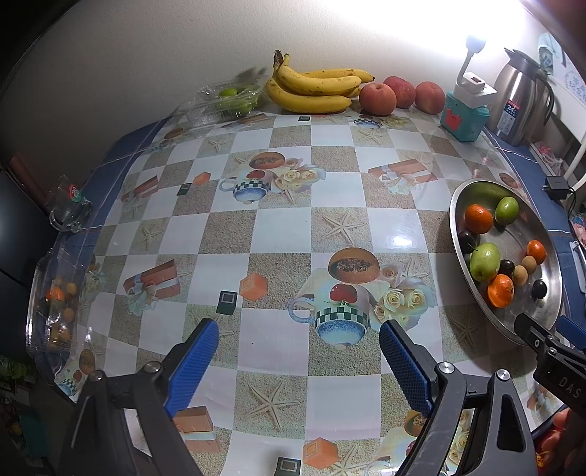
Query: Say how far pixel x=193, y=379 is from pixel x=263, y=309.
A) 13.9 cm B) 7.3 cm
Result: A
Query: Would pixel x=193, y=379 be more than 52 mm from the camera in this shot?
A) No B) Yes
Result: B
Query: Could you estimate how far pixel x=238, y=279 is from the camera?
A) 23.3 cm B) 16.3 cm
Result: A
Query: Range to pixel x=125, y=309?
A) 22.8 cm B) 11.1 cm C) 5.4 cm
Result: A
